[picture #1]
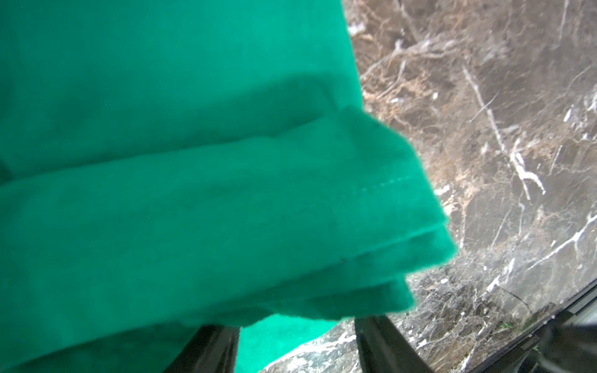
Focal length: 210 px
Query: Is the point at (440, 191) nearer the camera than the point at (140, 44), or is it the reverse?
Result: The point at (140, 44)
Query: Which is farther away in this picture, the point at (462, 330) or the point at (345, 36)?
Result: The point at (462, 330)
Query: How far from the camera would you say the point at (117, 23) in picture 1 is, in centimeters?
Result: 6.6 cm
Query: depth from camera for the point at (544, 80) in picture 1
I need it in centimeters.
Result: 16.4 cm
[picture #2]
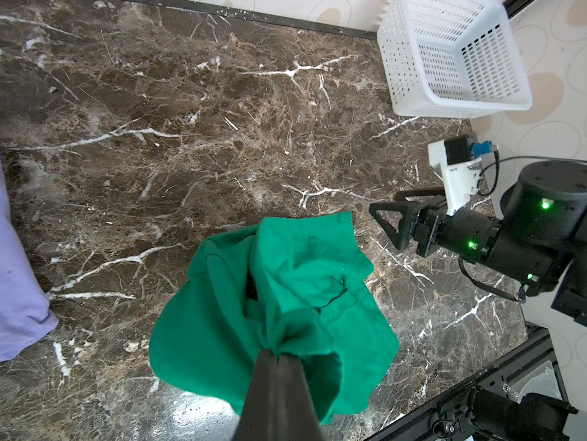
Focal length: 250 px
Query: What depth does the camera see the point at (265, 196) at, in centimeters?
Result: 40.4 cm
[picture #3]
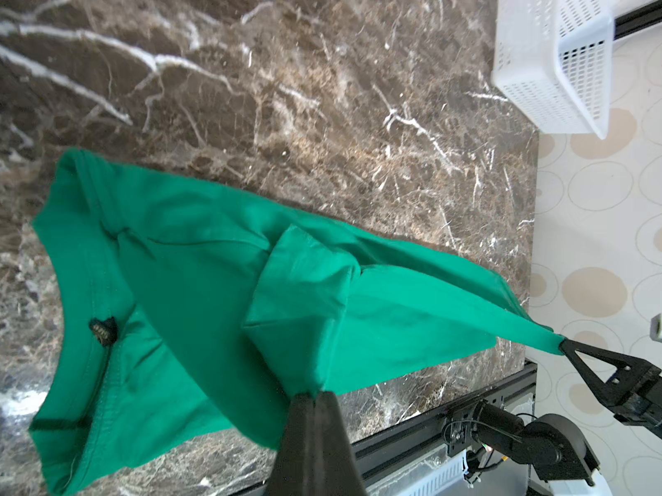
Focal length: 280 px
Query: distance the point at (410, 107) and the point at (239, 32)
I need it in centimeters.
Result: 23.9 cm
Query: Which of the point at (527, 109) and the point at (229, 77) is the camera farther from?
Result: The point at (527, 109)
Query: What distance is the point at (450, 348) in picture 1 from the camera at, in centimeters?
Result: 20.9 cm
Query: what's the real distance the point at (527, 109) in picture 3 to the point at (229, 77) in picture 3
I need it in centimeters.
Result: 61.1 cm
